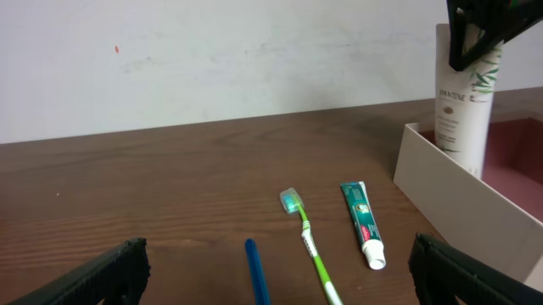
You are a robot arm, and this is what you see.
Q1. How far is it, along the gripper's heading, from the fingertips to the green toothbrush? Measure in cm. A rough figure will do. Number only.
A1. 23

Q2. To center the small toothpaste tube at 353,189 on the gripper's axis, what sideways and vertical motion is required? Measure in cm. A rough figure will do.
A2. right by 11 and down by 13

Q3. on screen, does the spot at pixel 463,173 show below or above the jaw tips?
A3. above

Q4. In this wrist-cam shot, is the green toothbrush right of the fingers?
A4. yes

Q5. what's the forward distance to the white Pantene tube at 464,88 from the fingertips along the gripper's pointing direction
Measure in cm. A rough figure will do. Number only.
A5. 21

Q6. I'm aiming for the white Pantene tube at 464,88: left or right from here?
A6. right

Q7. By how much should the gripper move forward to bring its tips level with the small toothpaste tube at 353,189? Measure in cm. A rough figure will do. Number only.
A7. 24

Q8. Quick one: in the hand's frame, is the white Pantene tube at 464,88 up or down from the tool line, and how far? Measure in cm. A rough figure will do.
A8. up by 1

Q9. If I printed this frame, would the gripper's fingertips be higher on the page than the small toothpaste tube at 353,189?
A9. no

